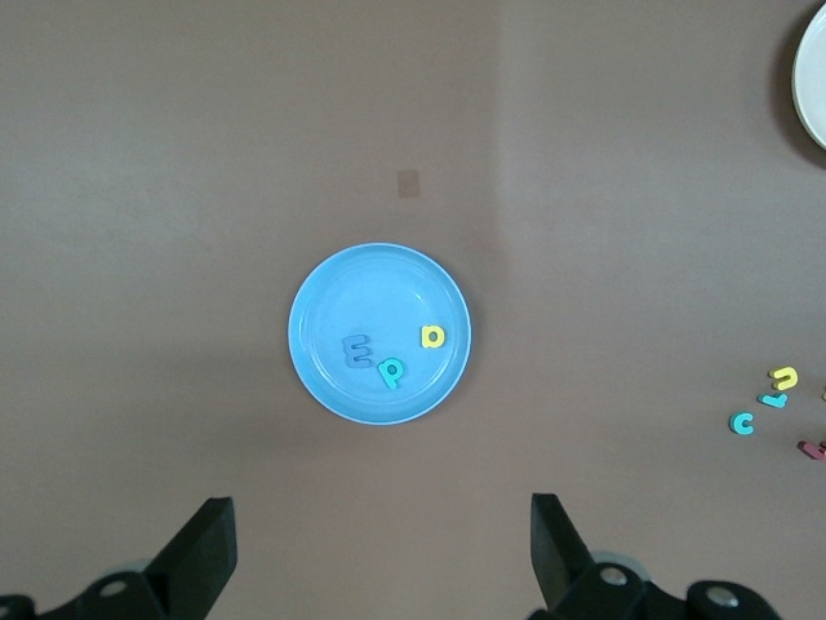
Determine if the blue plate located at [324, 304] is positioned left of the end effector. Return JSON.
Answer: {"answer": true}
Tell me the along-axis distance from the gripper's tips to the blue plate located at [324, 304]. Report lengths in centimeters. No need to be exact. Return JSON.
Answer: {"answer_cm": 39}
